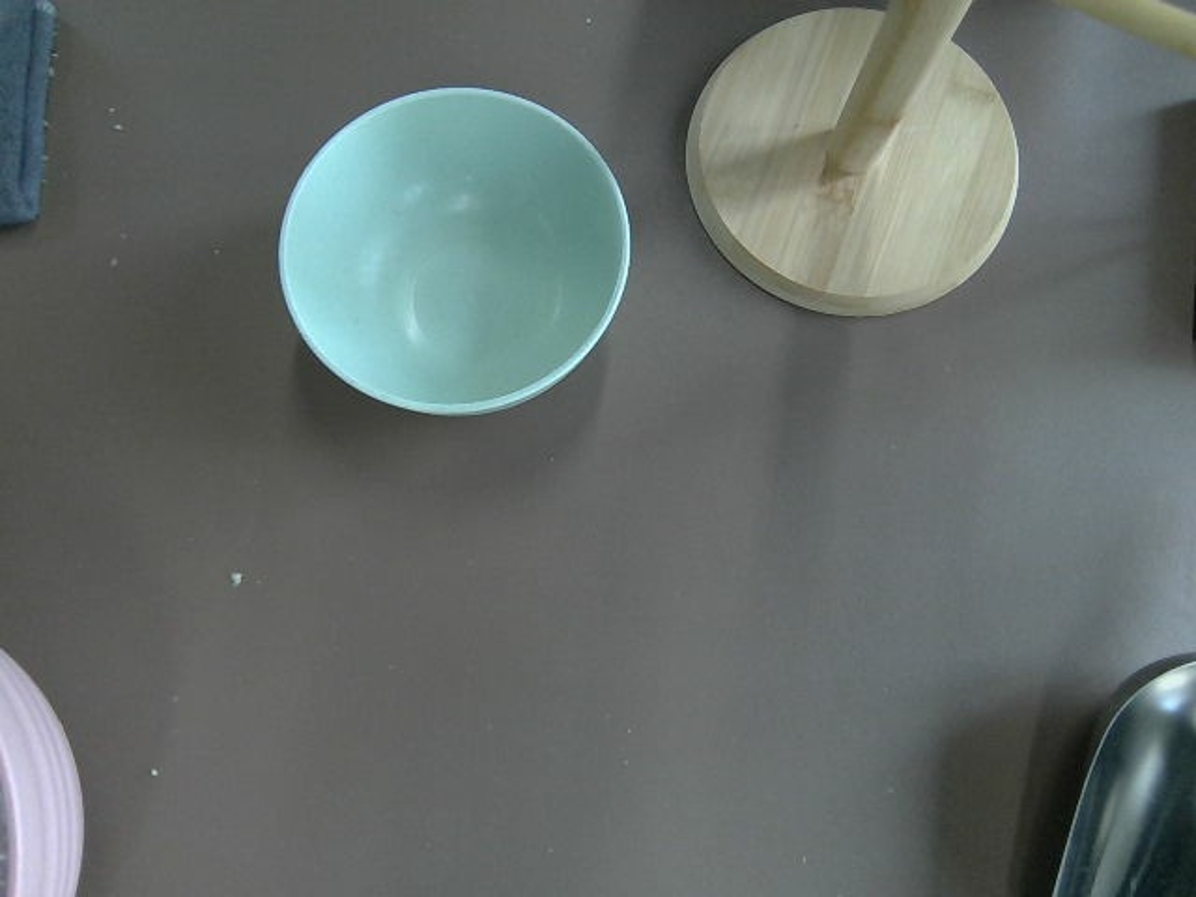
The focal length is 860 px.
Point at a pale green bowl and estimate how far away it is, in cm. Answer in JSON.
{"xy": [455, 247], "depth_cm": 38.1}
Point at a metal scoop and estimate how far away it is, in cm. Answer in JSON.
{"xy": [1131, 841], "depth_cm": 31.8}
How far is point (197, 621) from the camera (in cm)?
35.6
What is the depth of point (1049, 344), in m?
0.38
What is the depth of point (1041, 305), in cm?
38.6
